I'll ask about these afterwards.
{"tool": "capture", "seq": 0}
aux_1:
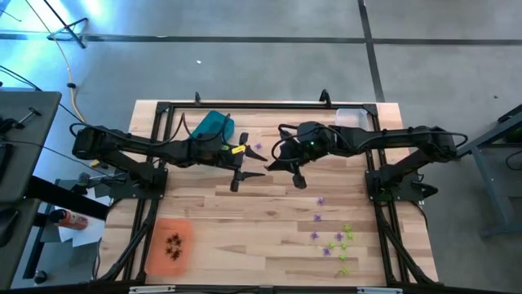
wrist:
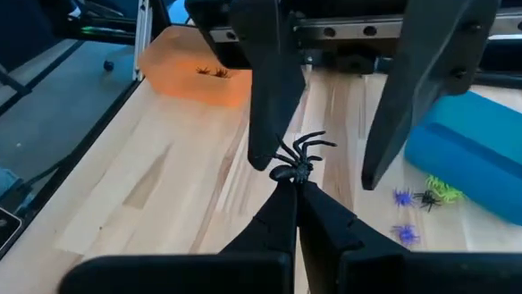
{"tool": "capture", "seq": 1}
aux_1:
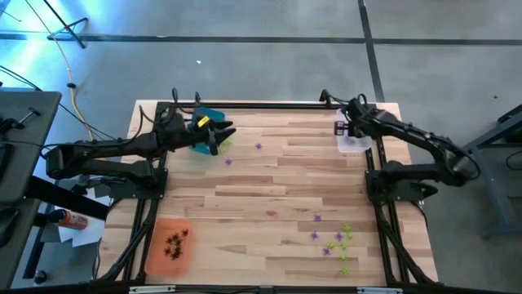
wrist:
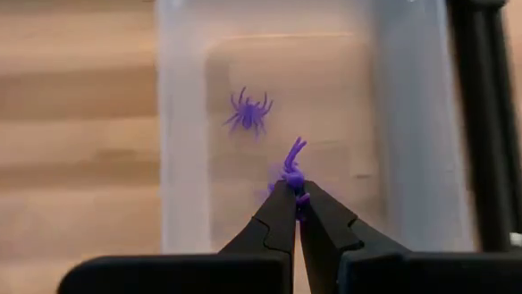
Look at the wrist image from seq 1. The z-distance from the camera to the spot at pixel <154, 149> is 0.186 meters.
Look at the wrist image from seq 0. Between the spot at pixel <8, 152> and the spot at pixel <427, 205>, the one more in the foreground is the spot at pixel <427, 205>.
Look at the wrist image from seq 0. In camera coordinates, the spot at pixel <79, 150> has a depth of 0.455 meters.
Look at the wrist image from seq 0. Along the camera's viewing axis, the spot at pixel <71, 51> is 2.160 meters out.
